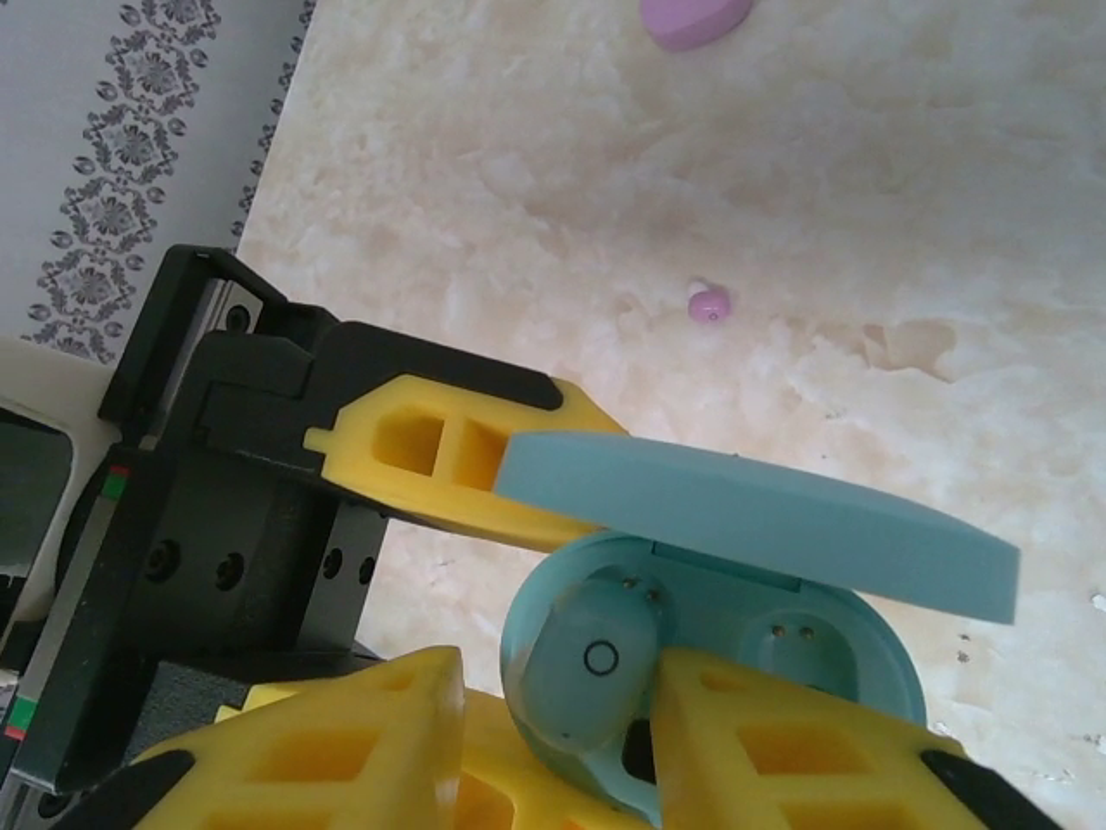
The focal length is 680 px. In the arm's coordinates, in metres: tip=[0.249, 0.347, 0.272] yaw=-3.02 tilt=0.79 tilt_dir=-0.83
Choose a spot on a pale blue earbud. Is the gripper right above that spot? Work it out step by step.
Pale blue earbud: pixel (597, 649)
Spot straight below the gripper: (557, 679)
Offset right in the picture ≈ 0.006 m
Offset up in the picture ≈ 0.004 m
Picture right, in the arm's axes = (cos(yaw), sin(yaw)) = (cos(-3.02), sin(-3.02)) = (-0.993, -0.121)
Picture up, in the arm's axes = (-sin(yaw), cos(yaw)) = (0.121, -0.993)
Move = offset right × picture right + offset up × picture up = 0.006 × (-0.993, -0.121) + 0.004 × (0.121, -0.993) = (-0.005, -0.005) m
Goal = tip + move = (0.249, 0.347) + (-0.005, -0.005) = (0.244, 0.342) m
Distance to move = √((-0.005)² + (-0.005)²) = 0.007 m
Lined up (within 0.02 m)? 0.007 < 0.02, so yes
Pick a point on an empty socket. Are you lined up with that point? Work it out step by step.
Empty socket: pixel (799, 640)
Spot straight below the gripper: (557, 679)
Offset right in the picture ≈ 0.029 m
Offset up in the picture ≈ 0.006 m
Picture right, in the arm's axes = (cos(yaw), sin(yaw)) = (cos(-3.02), sin(-3.02)) = (-0.993, -0.121)
Picture up, in the arm's axes = (-sin(yaw), cos(yaw)) = (0.121, -0.993)
Move = offset right × picture right + offset up × picture up = 0.029 × (-0.993, -0.121) + 0.006 × (0.121, -0.993) = (-0.028, -0.009) m
Goal = tip + move = (0.249, 0.347) + (-0.028, -0.009) = (0.221, 0.338) m
Distance to move = √((-0.028)² + (-0.009)²) = 0.029 m
Lined up (within 0.02 m)? 0.029 ≥ 0.02, so no
